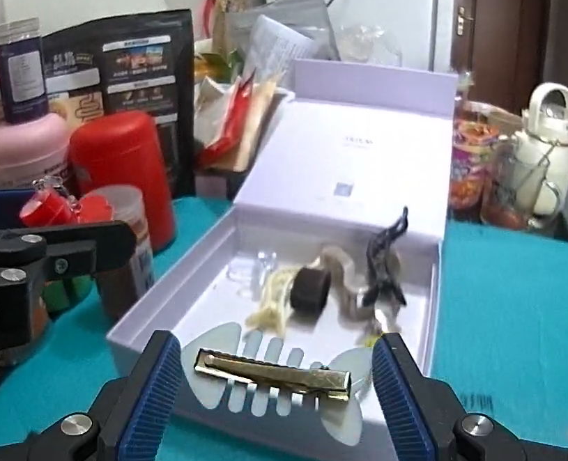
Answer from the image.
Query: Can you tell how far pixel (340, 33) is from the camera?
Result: 80.2cm
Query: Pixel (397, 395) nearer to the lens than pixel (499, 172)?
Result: yes
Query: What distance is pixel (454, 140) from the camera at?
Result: 55.2cm
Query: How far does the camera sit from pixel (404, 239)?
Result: 40.8cm
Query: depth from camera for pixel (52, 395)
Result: 29.9cm
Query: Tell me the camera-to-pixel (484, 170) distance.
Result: 56.1cm
